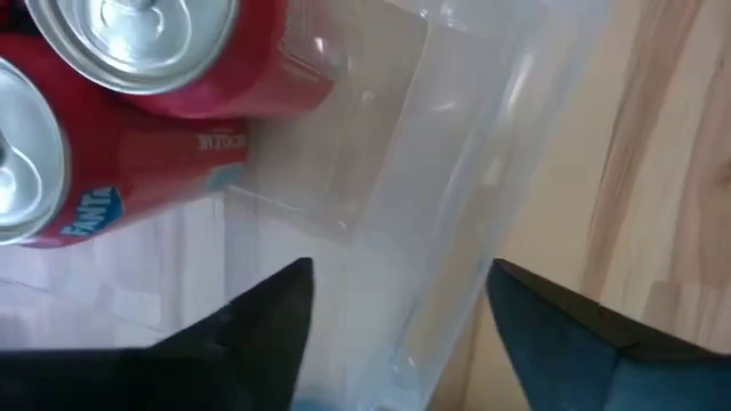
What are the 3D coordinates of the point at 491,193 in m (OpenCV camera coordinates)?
(0.072, -0.009, 0.217)

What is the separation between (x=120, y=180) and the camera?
114 mm

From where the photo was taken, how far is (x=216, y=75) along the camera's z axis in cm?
9.5

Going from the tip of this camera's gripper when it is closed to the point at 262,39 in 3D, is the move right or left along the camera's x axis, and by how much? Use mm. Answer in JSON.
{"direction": "left", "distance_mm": 39}

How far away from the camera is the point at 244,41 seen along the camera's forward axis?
0.095 metres

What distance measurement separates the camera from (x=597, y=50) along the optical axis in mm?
196

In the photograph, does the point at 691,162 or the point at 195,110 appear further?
the point at 691,162

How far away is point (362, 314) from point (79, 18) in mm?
201

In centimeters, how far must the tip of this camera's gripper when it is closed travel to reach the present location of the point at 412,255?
12.1

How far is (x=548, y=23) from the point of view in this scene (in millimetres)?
195

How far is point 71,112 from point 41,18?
2.3 centimetres

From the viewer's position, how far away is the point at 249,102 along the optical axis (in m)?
0.118

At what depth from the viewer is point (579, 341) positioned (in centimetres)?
6.7

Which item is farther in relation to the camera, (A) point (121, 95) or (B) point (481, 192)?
(B) point (481, 192)

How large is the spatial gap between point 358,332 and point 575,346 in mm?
190

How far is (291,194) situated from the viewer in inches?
8.85

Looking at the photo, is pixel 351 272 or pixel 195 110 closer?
pixel 195 110

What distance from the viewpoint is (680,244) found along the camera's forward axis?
21.7 centimetres

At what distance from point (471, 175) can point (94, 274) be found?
10.01 inches

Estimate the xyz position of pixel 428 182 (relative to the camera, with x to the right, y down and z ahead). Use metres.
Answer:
(0.035, -0.016, 0.218)

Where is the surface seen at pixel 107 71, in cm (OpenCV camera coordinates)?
(-6.8, -3.6, 9.5)

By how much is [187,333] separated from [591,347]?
70 millimetres

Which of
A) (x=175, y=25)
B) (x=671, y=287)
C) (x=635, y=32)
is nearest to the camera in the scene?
(x=175, y=25)

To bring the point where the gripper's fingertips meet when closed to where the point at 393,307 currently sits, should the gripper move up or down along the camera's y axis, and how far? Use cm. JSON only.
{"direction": "down", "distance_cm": 4.4}

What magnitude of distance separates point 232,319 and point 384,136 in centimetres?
16.2

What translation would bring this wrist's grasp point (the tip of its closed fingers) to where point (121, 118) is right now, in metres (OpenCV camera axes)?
(-0.085, -0.047, 0.001)

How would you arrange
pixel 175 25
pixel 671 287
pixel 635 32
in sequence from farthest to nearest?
pixel 671 287, pixel 635 32, pixel 175 25
